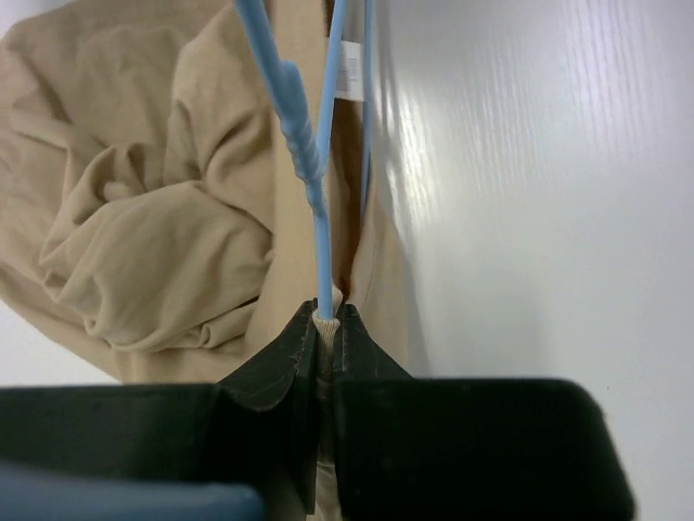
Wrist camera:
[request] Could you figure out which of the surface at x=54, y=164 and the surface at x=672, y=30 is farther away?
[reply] the surface at x=54, y=164
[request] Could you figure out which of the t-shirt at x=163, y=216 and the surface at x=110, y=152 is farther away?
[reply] the surface at x=110, y=152
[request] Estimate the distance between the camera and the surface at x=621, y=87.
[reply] approximately 24.0 cm
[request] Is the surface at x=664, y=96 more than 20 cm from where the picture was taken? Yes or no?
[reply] yes
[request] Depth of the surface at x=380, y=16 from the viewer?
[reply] approximately 26.4 cm
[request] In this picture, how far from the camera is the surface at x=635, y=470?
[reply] approximately 24.4 cm
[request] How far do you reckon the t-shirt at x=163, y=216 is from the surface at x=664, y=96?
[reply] approximately 28.2 cm
